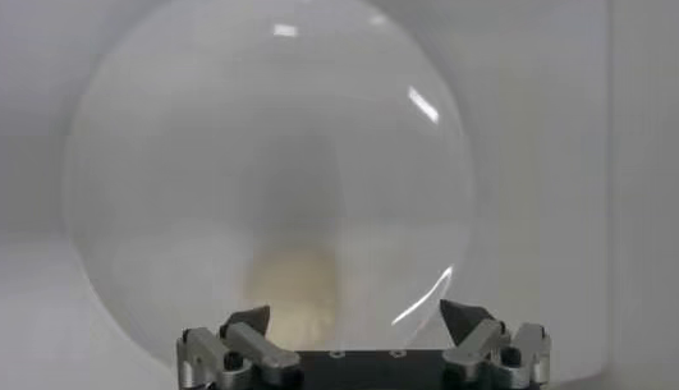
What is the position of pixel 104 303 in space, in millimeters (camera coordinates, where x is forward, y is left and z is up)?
(292, 166, -77)

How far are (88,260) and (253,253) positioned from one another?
4.51 inches

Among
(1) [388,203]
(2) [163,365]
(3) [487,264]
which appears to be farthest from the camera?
(3) [487,264]

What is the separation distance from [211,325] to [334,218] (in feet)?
0.42

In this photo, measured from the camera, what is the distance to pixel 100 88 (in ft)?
0.93

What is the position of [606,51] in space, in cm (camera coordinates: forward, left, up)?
(45.4, -28.5, 15.2)

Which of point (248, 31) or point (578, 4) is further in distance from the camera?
point (578, 4)

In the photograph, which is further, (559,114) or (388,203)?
(559,114)

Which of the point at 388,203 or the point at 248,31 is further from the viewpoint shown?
the point at 388,203

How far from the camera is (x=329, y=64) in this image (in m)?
0.34

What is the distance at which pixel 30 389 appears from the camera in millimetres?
286

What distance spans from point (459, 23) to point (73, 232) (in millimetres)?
363

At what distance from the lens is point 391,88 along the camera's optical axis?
359 mm

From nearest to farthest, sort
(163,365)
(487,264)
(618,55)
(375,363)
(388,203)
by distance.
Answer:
(375,363)
(163,365)
(388,203)
(487,264)
(618,55)

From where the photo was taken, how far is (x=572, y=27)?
43.9 cm

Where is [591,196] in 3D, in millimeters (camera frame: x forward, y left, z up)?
(450, -270, -2)

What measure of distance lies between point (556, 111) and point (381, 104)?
0.20 meters

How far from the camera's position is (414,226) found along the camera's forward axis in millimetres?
372

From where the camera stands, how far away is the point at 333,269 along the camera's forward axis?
35.3 cm

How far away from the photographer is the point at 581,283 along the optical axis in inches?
17.62

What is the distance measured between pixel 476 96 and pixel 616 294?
0.893 ft

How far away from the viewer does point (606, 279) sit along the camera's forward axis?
46.0 cm

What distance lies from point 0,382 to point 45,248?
0.10 metres
